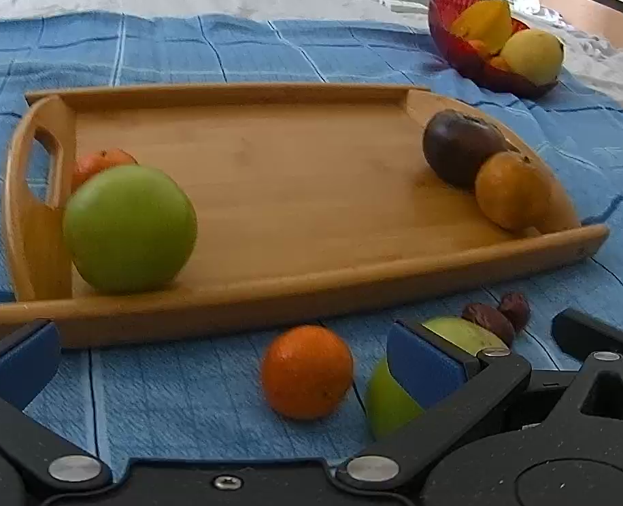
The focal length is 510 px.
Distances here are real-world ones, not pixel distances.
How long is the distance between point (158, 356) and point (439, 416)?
0.506 ft

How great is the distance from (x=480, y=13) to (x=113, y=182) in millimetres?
620

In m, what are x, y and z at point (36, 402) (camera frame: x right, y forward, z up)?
(-0.106, 0.175, -0.063)

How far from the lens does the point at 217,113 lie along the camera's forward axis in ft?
1.296

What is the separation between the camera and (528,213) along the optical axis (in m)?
0.302

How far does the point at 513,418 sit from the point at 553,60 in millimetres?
632

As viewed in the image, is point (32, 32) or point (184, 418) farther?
point (32, 32)

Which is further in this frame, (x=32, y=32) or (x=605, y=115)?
(x=605, y=115)

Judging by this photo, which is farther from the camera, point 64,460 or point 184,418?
point 184,418

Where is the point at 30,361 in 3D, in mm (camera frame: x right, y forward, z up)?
(-66, 107, -28)

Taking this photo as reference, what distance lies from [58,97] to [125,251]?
230mm

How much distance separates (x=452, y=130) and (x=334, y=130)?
0.103 meters

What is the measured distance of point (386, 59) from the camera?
617 millimetres

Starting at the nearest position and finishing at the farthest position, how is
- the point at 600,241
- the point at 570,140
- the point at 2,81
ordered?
the point at 600,241 → the point at 2,81 → the point at 570,140

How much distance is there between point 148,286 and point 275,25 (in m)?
0.567

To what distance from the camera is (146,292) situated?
0.679 ft

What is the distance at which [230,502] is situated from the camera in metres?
0.058

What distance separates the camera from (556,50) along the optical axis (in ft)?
1.899

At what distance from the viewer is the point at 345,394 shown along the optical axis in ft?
0.679

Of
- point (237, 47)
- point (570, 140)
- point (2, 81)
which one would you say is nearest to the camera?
point (2, 81)

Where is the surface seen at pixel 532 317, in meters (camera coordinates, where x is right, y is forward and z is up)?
(0.127, 0.269, -0.039)

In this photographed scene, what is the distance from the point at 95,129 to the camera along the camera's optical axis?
34.5 centimetres

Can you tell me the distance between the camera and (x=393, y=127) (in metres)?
0.427
